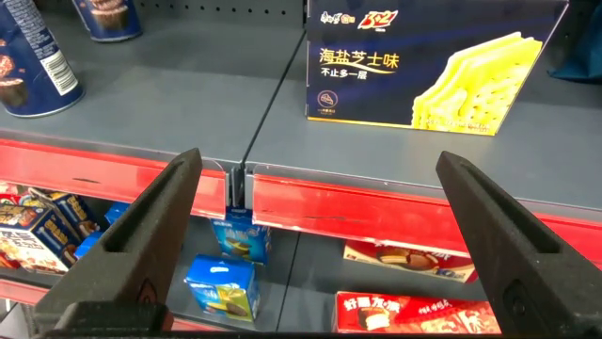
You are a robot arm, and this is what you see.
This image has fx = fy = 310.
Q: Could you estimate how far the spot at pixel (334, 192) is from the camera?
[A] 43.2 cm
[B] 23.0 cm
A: B
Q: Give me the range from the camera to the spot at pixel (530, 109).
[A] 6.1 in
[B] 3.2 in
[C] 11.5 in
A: C
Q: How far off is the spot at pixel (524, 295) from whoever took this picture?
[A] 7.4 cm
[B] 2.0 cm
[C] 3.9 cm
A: A
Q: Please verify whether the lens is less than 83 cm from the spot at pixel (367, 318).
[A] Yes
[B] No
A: A
